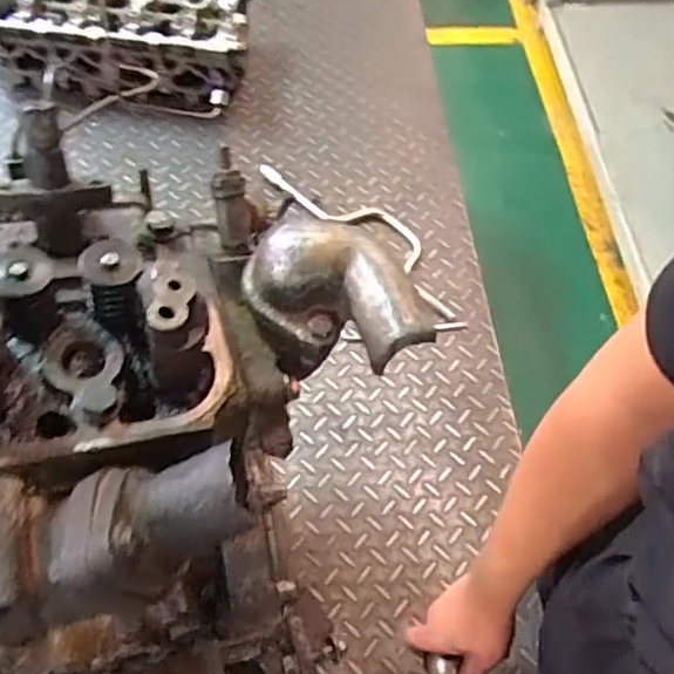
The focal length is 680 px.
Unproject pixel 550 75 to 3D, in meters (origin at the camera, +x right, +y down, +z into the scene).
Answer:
(0.715, -0.877, 2.335)

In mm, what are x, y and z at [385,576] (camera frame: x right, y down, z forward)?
(56, 281, 794)

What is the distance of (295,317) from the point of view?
0.363 metres

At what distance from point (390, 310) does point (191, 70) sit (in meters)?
1.003

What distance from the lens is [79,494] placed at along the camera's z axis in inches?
11.99

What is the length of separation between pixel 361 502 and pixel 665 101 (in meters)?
1.901

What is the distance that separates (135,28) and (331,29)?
0.399 meters

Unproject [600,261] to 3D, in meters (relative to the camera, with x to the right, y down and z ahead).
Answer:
(0.722, -0.204, 1.898)

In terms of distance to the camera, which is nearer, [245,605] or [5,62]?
[245,605]

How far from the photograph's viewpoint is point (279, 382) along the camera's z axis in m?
0.377

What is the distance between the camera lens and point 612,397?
17.68 inches

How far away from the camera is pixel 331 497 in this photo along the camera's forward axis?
84.4 centimetres

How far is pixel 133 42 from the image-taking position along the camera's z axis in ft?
3.734

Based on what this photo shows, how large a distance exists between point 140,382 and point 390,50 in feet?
3.880

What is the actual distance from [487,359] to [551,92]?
1647mm

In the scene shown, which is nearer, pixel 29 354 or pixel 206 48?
pixel 29 354

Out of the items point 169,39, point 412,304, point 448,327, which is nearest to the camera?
point 412,304

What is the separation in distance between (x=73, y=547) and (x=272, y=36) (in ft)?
4.067

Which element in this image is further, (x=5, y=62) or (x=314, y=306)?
(x=5, y=62)

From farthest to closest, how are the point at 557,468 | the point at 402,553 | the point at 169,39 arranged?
the point at 169,39 → the point at 402,553 → the point at 557,468

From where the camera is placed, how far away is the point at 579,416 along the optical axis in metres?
0.469

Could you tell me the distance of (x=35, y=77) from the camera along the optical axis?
4.024 ft

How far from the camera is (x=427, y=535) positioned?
2.703 feet
